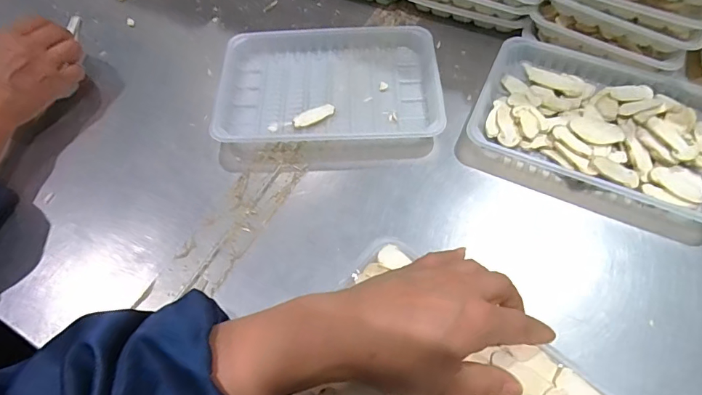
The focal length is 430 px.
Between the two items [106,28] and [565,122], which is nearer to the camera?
[565,122]

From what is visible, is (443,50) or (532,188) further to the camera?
(443,50)

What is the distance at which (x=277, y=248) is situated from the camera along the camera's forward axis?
1.282ft

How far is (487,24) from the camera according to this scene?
524 millimetres

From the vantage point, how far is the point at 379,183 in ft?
1.38

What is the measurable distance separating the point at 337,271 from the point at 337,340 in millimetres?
148

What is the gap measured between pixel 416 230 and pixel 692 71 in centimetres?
36.0

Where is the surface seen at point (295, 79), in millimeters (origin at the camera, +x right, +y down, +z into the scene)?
(-62, -133, 486)

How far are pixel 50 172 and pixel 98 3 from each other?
27.1cm

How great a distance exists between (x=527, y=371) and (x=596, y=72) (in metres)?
0.34

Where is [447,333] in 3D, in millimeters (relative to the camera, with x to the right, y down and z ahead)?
(54, 76, 242)

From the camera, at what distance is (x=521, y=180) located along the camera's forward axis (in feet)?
1.40

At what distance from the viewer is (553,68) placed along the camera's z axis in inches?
19.12

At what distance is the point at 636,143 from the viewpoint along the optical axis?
0.42 m

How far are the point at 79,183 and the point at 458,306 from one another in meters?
0.38

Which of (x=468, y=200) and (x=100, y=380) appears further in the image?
(x=468, y=200)

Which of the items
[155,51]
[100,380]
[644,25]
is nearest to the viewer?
[100,380]

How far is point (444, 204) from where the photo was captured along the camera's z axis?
16.04 inches

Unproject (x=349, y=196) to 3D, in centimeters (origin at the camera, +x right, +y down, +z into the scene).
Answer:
(-0.1, -0.1, 41.3)

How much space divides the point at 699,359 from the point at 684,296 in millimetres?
51

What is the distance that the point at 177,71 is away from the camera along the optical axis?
507 millimetres

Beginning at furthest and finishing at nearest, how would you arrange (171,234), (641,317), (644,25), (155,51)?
(155,51), (644,25), (171,234), (641,317)

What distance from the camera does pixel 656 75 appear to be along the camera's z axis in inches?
18.04
